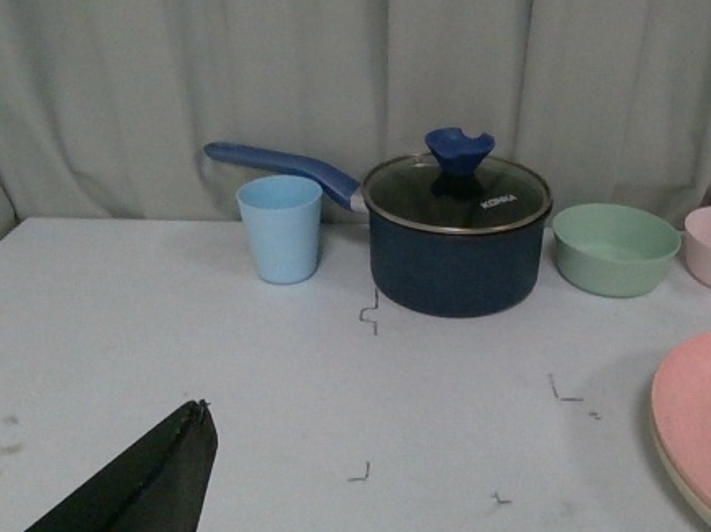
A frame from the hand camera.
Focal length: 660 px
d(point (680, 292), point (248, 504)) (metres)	0.435
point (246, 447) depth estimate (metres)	0.449
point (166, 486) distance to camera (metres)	0.086
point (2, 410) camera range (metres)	0.496
